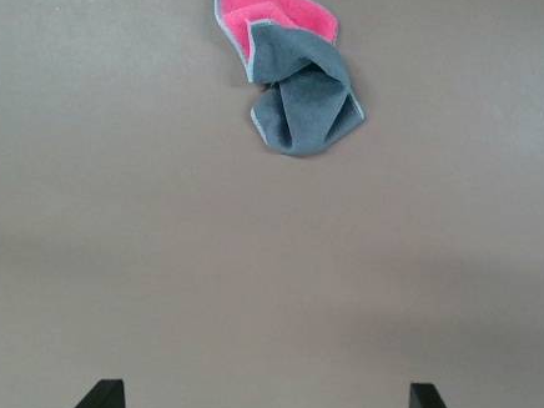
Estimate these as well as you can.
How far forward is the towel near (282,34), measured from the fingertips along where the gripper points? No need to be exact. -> 33 centimetres
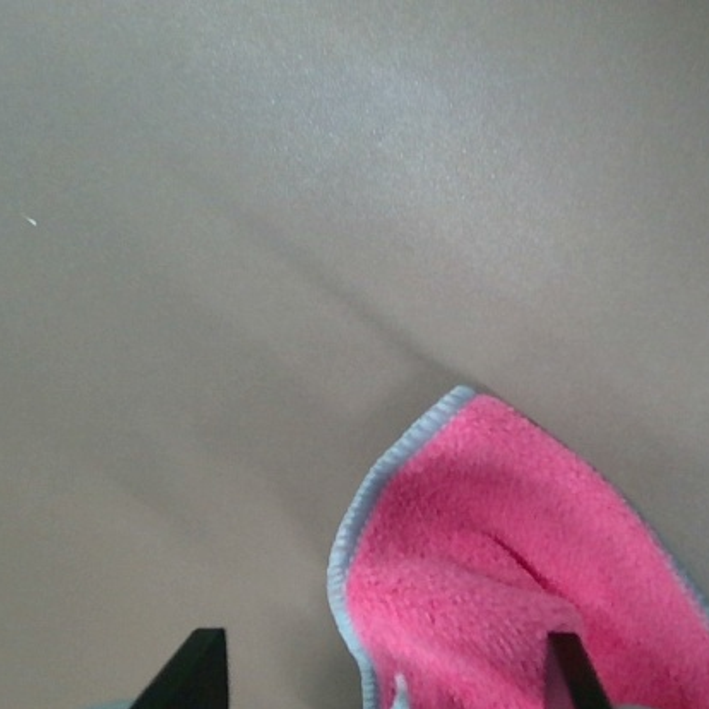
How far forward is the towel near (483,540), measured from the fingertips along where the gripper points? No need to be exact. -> 2 centimetres
